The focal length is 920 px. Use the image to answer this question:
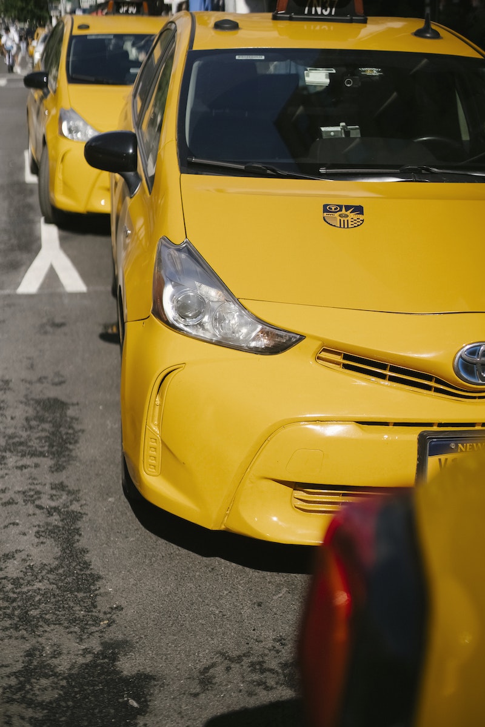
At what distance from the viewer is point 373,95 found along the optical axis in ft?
13.3

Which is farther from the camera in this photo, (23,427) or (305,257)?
(23,427)

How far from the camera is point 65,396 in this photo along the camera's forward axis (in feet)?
15.0

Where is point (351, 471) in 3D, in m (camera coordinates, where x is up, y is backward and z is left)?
(-0.32, -2.69, -0.32)

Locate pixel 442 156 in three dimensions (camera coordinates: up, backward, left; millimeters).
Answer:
(880, -3889, -849)

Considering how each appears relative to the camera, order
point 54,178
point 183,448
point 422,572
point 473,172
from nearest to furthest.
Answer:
point 422,572 → point 183,448 → point 473,172 → point 54,178

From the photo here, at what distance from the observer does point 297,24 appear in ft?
14.6

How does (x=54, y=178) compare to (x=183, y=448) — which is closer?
(x=183, y=448)

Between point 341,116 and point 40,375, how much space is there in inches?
81.2

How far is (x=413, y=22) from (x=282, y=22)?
2.35ft

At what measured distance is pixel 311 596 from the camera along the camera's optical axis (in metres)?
1.48

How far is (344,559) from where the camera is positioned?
1.38 metres

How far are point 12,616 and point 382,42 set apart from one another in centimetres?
298

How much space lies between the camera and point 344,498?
9.21ft

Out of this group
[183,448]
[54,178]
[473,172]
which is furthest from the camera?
[54,178]

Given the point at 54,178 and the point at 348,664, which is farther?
the point at 54,178

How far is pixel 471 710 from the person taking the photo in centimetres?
115

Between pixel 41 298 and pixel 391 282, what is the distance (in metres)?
3.70

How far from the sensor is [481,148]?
3939 mm

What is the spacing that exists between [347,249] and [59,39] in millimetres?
6536

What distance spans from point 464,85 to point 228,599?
8.56 feet

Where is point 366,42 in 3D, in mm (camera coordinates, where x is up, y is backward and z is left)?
(1478, -4215, -570)

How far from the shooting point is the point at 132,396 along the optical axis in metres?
3.00
